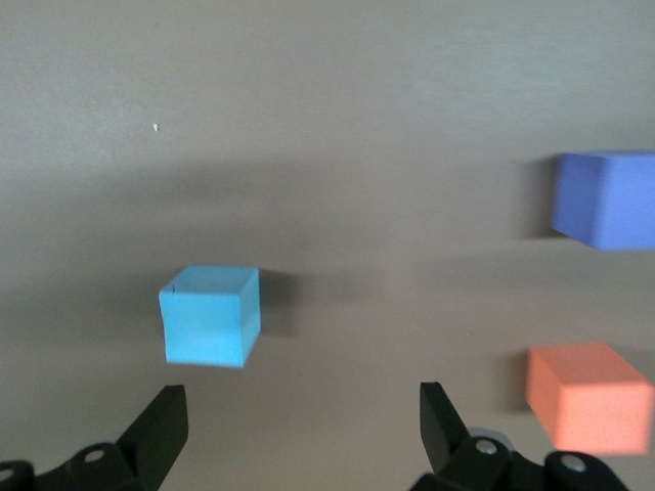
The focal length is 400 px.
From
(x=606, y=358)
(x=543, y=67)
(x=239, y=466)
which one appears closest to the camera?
(x=543, y=67)

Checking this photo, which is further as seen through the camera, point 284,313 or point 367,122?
point 284,313

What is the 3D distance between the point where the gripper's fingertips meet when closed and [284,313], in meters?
0.192

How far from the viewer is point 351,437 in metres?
0.388

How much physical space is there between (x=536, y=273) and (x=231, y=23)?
30.8 cm

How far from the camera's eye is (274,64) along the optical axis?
0.963 feet

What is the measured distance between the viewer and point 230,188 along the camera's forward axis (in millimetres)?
323

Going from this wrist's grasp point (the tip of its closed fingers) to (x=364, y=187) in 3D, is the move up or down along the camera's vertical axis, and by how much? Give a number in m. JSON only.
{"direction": "up", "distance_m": 0.107}

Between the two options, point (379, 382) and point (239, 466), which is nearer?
point (379, 382)

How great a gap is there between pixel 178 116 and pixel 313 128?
10.7cm

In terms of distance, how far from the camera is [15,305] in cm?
36.6

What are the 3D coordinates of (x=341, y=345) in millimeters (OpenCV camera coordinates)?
(10, 89, 359)

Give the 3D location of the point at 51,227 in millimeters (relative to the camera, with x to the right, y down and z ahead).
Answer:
(-242, -17, 342)

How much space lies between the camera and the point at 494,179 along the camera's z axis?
12.05 inches

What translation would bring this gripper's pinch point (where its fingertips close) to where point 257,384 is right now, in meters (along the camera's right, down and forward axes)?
(-0.059, 0.071, 0.213)

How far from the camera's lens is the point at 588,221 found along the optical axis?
264mm

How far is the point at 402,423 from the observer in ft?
1.243

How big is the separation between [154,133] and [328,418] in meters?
0.301

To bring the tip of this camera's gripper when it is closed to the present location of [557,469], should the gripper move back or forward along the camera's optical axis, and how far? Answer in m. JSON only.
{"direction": "back", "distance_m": 0.069}

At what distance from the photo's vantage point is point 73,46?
298 mm

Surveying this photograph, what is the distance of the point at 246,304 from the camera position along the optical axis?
30.0 centimetres

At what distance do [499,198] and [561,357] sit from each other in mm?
148

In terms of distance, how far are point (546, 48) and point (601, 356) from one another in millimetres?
249

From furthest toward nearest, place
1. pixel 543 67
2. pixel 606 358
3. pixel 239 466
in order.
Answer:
pixel 239 466, pixel 606 358, pixel 543 67

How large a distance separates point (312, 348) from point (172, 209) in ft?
0.567

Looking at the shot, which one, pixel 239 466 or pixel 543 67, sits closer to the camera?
pixel 543 67

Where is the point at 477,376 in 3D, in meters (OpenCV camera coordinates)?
(0.134, 0.118, 0.358)
